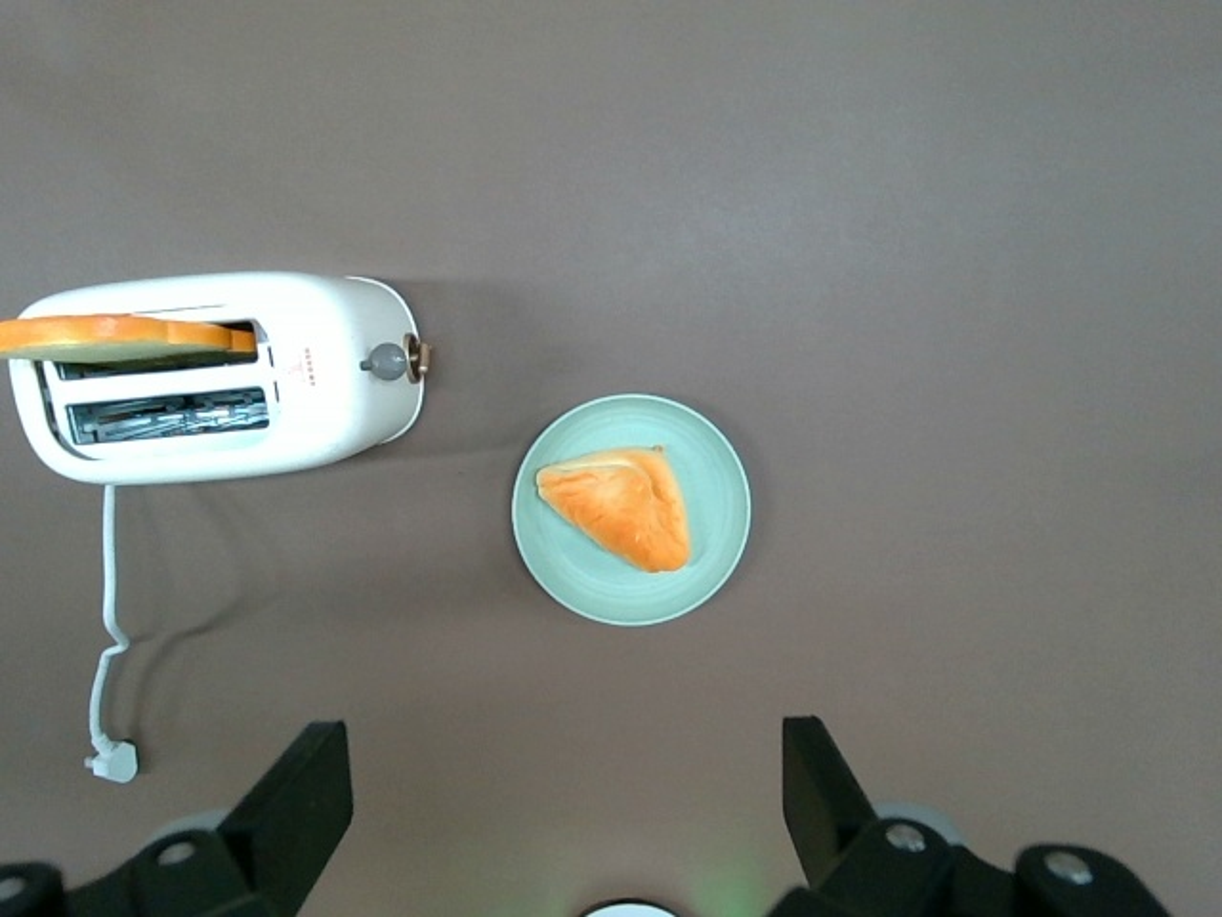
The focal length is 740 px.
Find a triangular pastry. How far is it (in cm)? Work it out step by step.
Position in the image: (615, 511)
Endpoints: (570, 523), (683, 502)
Apparent size = √((683 − 570)² + (523 − 502)²) = 115 px
Actual size ≈ 9.5 cm
Depth = focal length × actual size / apparent size = 740 × 9.5 / 115 = 61.1 cm
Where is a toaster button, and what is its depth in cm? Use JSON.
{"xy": [386, 362], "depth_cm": 47.4}
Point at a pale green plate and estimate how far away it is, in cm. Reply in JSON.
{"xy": [711, 459], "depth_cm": 62.1}
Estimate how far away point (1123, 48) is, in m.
0.576
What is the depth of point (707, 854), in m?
0.694
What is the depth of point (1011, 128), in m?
0.586
